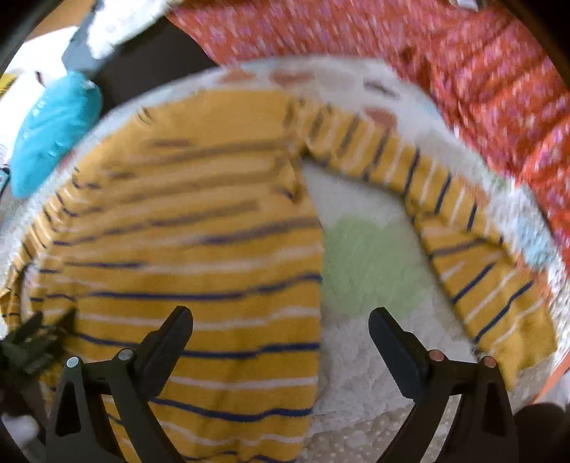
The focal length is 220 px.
> I want the one farther from the camera, the surface at (262, 210) or the surface at (394, 361).
the surface at (262, 210)
> Given the surface at (263, 307) and the mat @ (371, 264), return the one closer to the camera.
the surface at (263, 307)
> How far is the surface at (313, 274) from the mat @ (371, 264) in centimeters?
5.6 cm
> How far into the scene is the surface at (174, 150), counting from the camera in centimeters?
22.4 cm
> Need depth of the surface at (313, 274) from the camera. (in centimeters)
13.7 cm
> How far away does the surface at (201, 140) sit from the point where this was shot in centimeters?
23.0 cm
> how far away is the surface at (451, 300) from the surface at (263, 307)
(in centimeters)
15.0 cm
